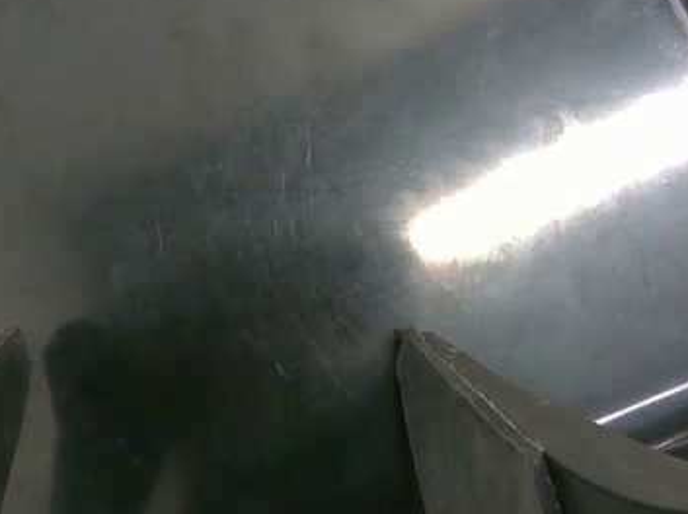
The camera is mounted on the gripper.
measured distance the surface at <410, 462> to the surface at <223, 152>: 7.3 centimetres
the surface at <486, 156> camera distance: 15.7 centimetres
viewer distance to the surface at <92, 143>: 15.7 centimetres
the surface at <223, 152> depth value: 15.7 centimetres
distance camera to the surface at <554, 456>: 8.8 centimetres
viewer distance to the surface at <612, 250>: 15.7 centimetres
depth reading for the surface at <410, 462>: 15.5 centimetres
